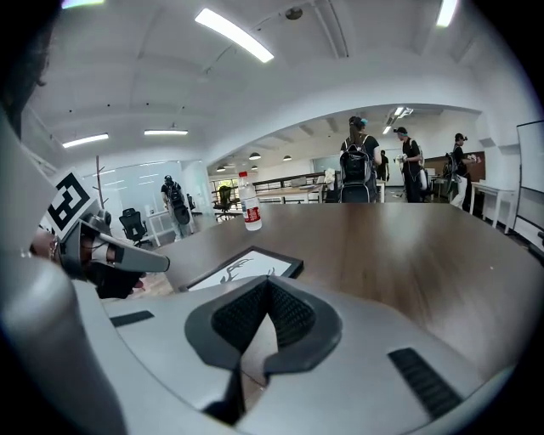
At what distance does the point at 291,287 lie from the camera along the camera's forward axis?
0.08m

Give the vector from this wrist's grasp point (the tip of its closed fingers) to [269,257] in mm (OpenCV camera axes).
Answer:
(5, 44, 177)

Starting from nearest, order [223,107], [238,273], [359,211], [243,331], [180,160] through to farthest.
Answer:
1. [243,331]
2. [238,273]
3. [359,211]
4. [223,107]
5. [180,160]

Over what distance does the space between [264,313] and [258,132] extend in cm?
369.4

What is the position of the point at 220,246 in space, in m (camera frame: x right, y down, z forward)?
(-0.159, 0.105, 0.393)

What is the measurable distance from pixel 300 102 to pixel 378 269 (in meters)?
3.26

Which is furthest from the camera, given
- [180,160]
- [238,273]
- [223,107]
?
[180,160]

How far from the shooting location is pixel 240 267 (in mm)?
258

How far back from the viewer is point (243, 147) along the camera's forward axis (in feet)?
11.83

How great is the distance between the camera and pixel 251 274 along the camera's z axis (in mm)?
228

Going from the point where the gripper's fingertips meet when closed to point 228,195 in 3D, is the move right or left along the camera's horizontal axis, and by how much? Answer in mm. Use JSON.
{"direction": "left", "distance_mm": 1353}

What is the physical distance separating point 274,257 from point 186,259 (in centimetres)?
26.8

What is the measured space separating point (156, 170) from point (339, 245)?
539.2 cm

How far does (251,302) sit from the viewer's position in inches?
3.20

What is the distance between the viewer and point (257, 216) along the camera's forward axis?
0.49 metres

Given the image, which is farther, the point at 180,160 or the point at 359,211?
the point at 180,160

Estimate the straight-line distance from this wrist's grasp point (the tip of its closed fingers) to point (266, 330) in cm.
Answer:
9.5

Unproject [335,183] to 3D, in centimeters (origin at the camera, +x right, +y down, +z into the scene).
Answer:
(131.5, -62.9, 237.1)

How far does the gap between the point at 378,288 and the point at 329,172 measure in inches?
101.40

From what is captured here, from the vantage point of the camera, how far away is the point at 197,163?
15.672ft

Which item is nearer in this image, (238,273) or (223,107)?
(238,273)

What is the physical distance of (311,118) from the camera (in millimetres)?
2242

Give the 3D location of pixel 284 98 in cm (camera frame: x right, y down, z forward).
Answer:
(33.2, -265.0, 231.6)

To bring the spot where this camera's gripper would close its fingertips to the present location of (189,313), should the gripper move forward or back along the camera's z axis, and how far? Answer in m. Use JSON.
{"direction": "back", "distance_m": 0.059}

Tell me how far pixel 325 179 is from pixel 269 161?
135.10 inches

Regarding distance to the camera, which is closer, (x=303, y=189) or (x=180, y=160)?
(x=303, y=189)

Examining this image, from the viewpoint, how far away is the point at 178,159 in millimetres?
3936
